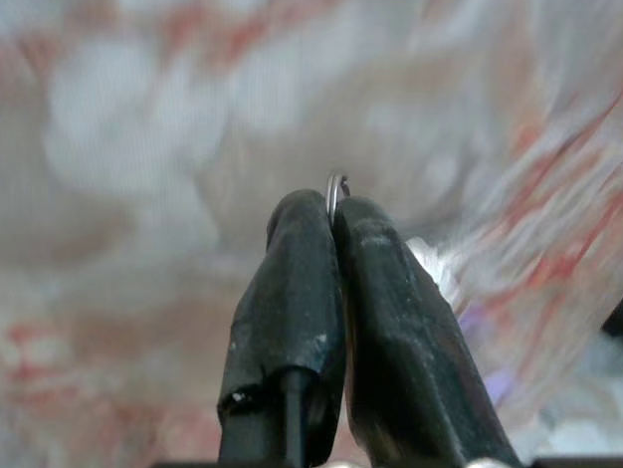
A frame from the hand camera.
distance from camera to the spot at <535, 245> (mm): 290
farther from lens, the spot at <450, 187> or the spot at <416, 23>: spot at <450, 187>
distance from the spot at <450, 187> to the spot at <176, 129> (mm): 142
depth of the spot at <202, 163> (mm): 143
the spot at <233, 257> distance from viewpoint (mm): 171
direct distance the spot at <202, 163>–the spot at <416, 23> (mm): 97
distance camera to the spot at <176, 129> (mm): 133
